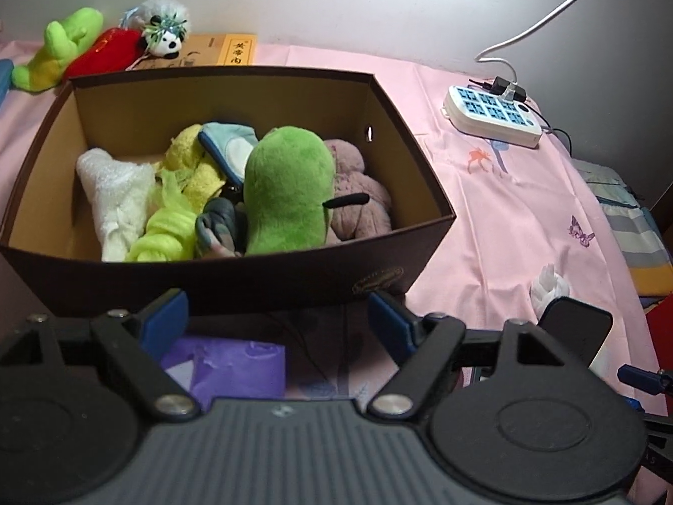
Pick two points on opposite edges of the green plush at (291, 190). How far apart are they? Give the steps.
True size ~ 6.9 cm
Opposite edges: (243, 190), (333, 190)
Apparent size = 333 - 243 = 90 px
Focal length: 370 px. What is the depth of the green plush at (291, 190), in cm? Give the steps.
Distance from the camera = focal length * true size / apparent size = 370 * 6.9 / 90 = 28.4 cm
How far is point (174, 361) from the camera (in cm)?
20.1
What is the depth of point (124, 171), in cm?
30.8
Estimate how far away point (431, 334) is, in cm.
8.7
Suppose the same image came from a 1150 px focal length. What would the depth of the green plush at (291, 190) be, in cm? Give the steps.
Distance from the camera = focal length * true size / apparent size = 1150 * 6.9 / 90 = 88.2 cm
